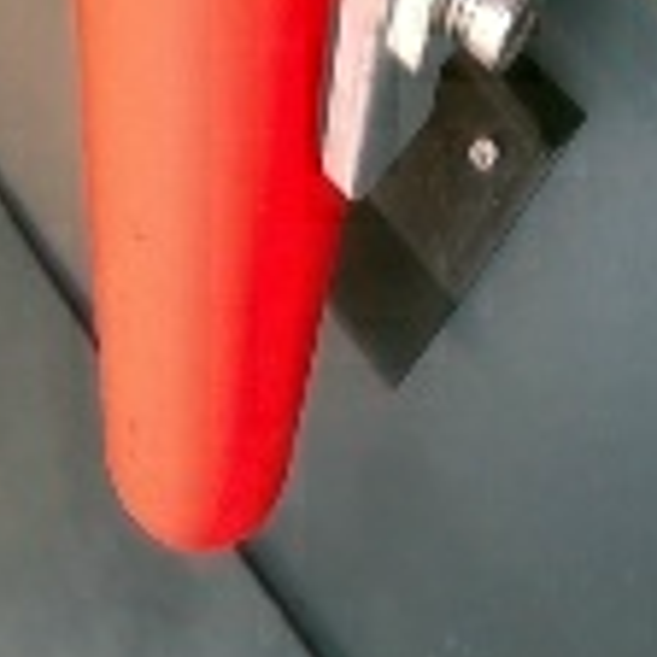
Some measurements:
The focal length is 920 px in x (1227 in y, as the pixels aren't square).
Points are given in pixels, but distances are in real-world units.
Q1. Between pixel x=448, y=448 and pixel x=14, y=190, how far is it?
A1. Approx. 10.1 inches

Q2. Which is the far one, pixel x=460, y=542 or pixel x=272, y=354?
A2. Pixel x=460, y=542

Q3. For this image, determine the depth of pixel x=14, y=190.
A3. Approx. 19.4 inches

Q4. Please verify whether the lens is less than 40 inches from pixel x=2, y=507.
A4. Yes

Q5. Tell me the distance between pixel x=2, y=384 and pixel x=2, y=507.
A5. Approx. 1.9 inches

Q6. Depth reading at pixel x=8, y=478?
A6. Approx. 17.9 inches

Q7. How far is pixel x=448, y=448 from where the picture was taken?
A7. Approx. 16.6 inches

Q8. How far away does pixel x=2, y=384 sit from the point where this was shot?
A8. Approx. 18.3 inches

